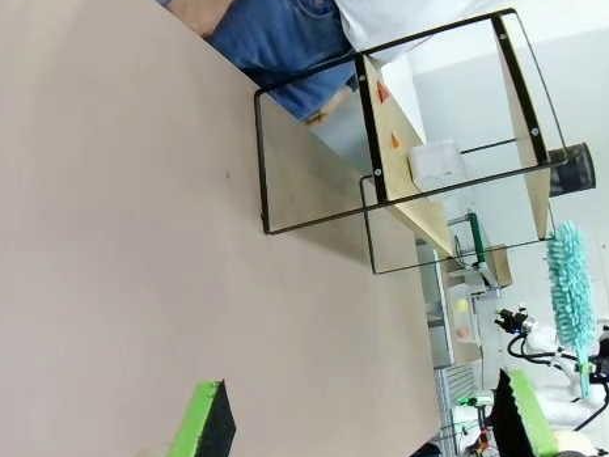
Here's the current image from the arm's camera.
Tell me how far into the scene the point at (472, 343) sits, measured from the camera.
Answer:
about 230.4 centimeters
Tell me how far into the scene the point at (291, 273) sits, measured from the camera.
Answer:
about 62.0 centimeters
Tell me how far into the scene the point at (294, 29) sits, measured from the camera.
Answer:
about 76.4 centimeters
Tell me how far into the scene the point at (558, 111) sits, measured from the camera.
Answer:
about 237.4 centimeters
Tell me how far into the scene the point at (347, 322) sits, measured from the camera.
Answer:
about 75.3 centimeters
Tell me how far into the scene the point at (567, 453) sits, measured from the camera.
Answer:
about 8.9 centimeters
depth of the point at (312, 441)
Answer:
about 56.1 centimeters
How much is the distance from the point at (472, 343) to the point at (291, 273)?
Answer:
about 197.5 centimeters
